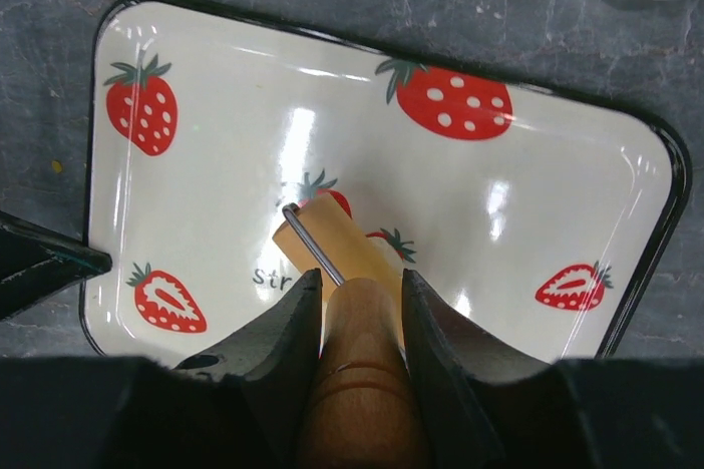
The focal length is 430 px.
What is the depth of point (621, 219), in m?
0.251
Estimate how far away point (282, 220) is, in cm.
28.6
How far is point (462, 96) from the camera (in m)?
0.246
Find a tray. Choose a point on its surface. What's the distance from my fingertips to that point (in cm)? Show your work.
Where the fingertips would meet: at (364, 280), depth ≈ 14.9 cm
Tray: at (512, 185), depth ≈ 25.7 cm
Forward = object depth - fingertip depth = 25.7 - 14.9 = 10.8 cm
Right of the fingertips ≈ 8.7 cm
Down from the fingertips ≈ -4.3 cm
Distance = √(forward² + right² + down²) = √(10.8² + 8.7² + (-4.3)²) = 14.5 cm
